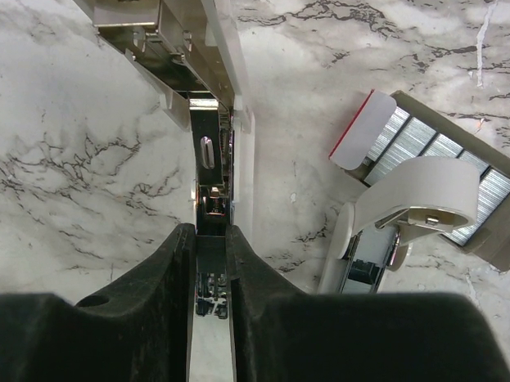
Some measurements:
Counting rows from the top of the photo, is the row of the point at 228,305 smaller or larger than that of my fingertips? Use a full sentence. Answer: The row number is larger for the point at 228,305.
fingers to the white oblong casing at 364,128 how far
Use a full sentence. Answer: The white oblong casing at 364,128 is located 7.6 cm from the end effector's fingertips.
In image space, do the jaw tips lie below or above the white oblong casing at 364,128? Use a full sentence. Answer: The jaw tips appear below the white oblong casing at 364,128 in the camera image.
